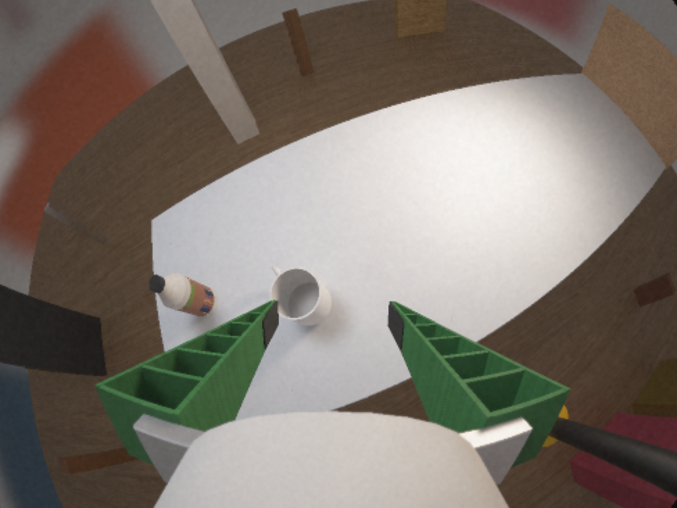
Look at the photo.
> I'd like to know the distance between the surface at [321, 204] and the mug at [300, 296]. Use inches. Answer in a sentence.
The segment joining the surface at [321, 204] and the mug at [300, 296] has a length of 7.9 inches.
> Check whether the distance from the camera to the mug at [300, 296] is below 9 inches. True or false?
False.
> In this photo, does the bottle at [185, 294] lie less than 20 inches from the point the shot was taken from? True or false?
True.
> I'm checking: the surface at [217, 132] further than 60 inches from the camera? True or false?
True.
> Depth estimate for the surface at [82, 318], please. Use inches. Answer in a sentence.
In camera coordinates, the surface at [82, 318] has a depth of 51.5 inches.
